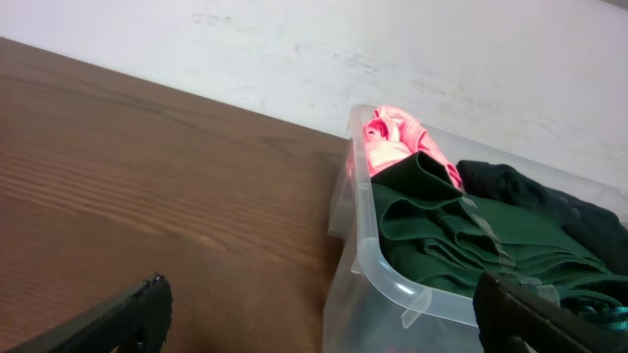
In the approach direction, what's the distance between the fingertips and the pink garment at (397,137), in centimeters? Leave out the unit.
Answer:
25.9
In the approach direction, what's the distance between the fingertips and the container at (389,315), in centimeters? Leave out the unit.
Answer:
4.7
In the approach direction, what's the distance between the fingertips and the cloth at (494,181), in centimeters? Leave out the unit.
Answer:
21.5
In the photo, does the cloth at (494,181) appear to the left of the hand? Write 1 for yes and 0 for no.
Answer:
0
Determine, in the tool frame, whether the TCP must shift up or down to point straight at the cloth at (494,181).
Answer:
down
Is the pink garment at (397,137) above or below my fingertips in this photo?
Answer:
above
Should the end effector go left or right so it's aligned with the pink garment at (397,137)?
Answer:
right
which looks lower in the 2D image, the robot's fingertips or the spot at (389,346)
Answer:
the spot at (389,346)
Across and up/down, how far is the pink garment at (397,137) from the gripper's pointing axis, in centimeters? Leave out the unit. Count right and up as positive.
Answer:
8.9, -4.1
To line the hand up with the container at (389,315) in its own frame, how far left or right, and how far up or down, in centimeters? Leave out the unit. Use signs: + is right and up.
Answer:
3.9, -6.6
